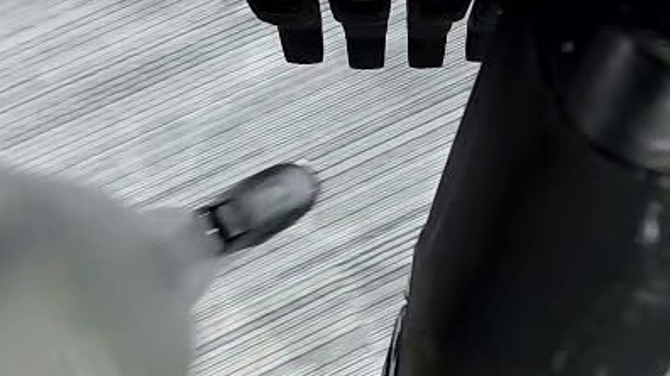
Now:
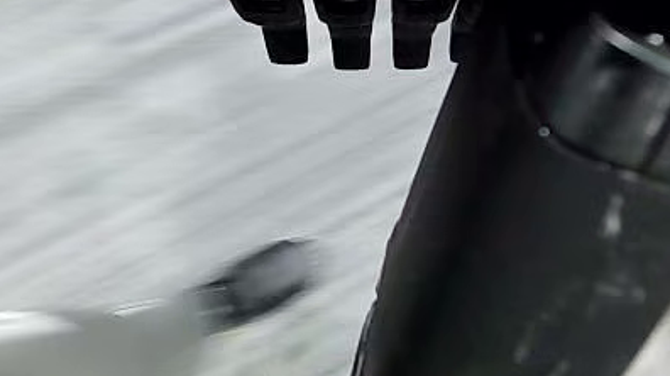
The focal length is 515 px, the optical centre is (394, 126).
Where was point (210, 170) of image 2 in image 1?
[316, 135]
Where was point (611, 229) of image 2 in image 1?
on the gripper
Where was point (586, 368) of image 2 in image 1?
on the gripper
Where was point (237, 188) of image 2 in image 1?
[342, 155]
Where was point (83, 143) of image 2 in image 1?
[197, 101]
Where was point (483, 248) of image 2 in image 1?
on the gripper
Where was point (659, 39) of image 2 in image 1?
on the gripper
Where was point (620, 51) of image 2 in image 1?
on the gripper
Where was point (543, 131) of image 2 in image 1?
on the gripper
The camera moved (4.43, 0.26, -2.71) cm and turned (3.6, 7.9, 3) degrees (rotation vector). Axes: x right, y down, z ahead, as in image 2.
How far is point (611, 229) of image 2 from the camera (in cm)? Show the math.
Same point in image 1: it moves with the camera, so can't triangulate
Depth ≈ 5.9 cm
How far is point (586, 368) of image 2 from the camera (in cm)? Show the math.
Same point in image 1: it moves with the camera, so can't triangulate
Depth ≈ 6.8 cm
